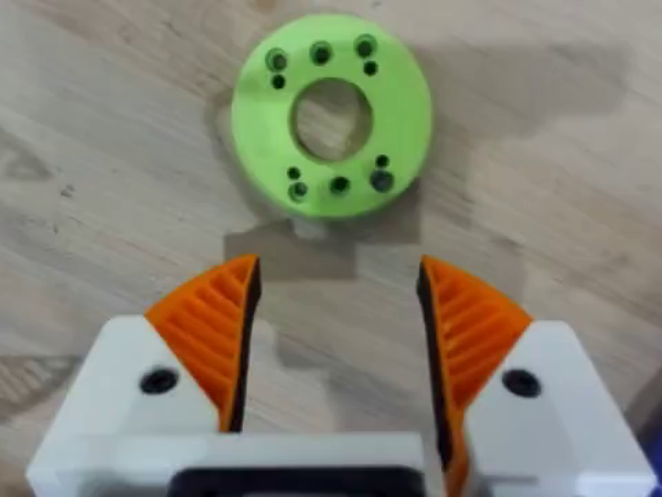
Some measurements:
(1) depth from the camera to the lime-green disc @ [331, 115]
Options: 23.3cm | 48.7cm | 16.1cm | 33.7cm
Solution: 23.3cm
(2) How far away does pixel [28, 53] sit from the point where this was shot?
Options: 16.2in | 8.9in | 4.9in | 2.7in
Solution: 8.9in
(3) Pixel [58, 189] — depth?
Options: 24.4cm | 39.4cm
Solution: 24.4cm
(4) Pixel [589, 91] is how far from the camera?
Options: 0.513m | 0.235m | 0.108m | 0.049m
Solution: 0.235m
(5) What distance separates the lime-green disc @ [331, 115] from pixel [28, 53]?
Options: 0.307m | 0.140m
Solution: 0.140m
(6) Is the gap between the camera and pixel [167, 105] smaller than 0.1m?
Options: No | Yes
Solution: No
